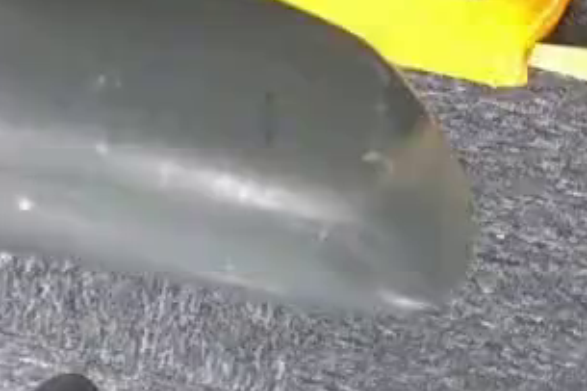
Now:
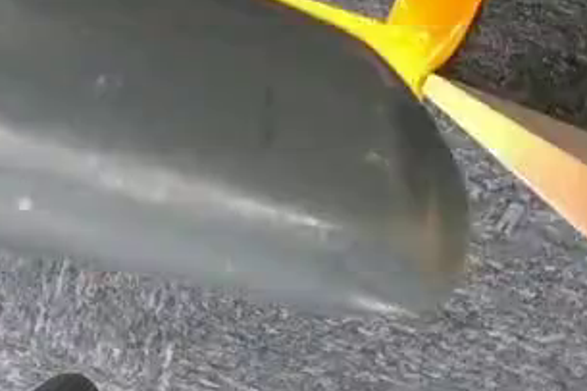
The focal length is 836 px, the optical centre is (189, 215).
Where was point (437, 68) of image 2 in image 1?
[544, 37]
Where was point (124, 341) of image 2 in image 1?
[233, 356]
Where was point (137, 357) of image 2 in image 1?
[249, 371]
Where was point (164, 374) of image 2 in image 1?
[278, 387]
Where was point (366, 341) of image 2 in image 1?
[491, 335]
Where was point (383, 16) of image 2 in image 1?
out of view
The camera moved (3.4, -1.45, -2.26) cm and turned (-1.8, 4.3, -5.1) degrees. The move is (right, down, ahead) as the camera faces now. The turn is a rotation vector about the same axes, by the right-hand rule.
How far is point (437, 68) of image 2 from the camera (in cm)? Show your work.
Match in image 1: (544, 37)
Lens distortion: small
Corrected for the turn = (544, 37) rotated by (1.8, -4.3, 5.1) degrees = (489, 44)
Disparity in x = 489 − 437 = 52 px
Pixels from centre = 489 − 189 = 300 px
Depth = (focal length × move right − pixels from centre × move ahead) / disparity = (836 × 3.4 − 300 × (-2.26)) / 52 = (2842.4 − (-678)) / 52 = 3520.4 / 52 = 67.7 cm
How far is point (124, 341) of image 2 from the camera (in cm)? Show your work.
Match in image 1: (233, 356)
Lens distortion: small
Corrected for the turn = (233, 356) rotated by (1.8, -4.3, 5.1) degrees = (159, 330)
Disparity in x = 159 − 124 = 35 px
Pixels from centre = 159 − 189 = -30 px
Depth = (focal length × move right − pixels from centre × move ahead) / disparity = (836 × 3.4 − (-30) × (-2.26)) / 35 = (2842.4 − 67.8) / 35 = 2774.6 / 35 = 79.3 cm
